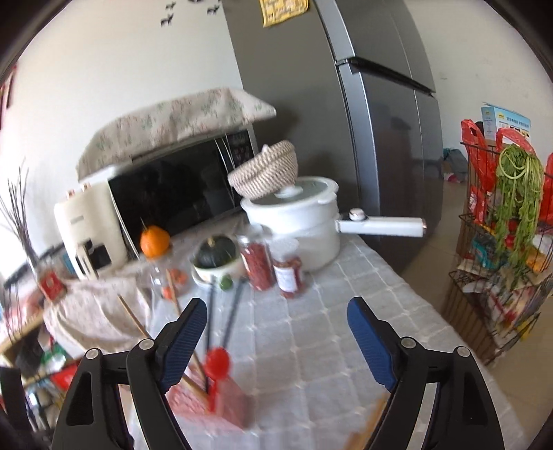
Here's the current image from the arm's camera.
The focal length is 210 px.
* **deeper of the red spoon at (217, 363) and the spot at (159, 299):** spot at (159, 299)
* **viewer distance to the holder at (210, 405) (meters):** 0.176
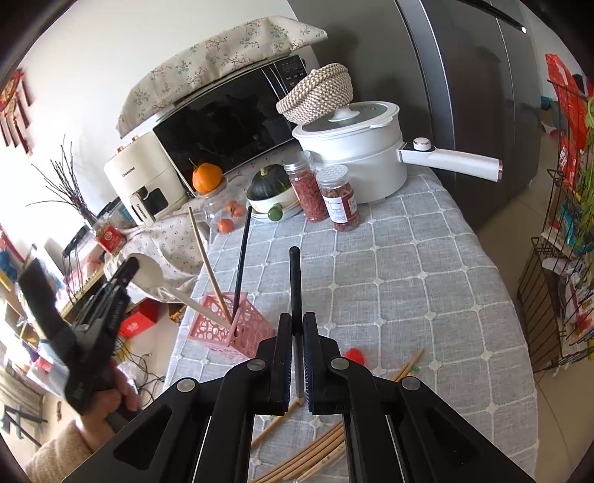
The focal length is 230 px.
* **deeper of the white pot at (356, 156) and the pink basket at (238, 331):** white pot
* **viewer distance to the spoon at (152, 273) (meters):** 0.241
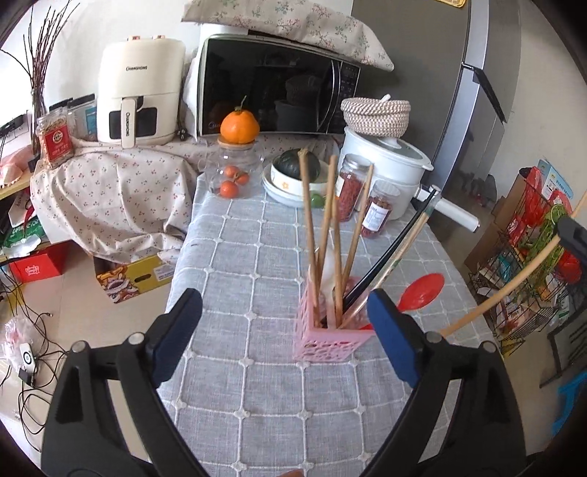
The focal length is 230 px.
* **deeper of the pink perforated utensil holder at (323, 336) and the white pot at (389, 161):** white pot
* **viewer distance to the microwave at (272, 88) (meters):** 0.471
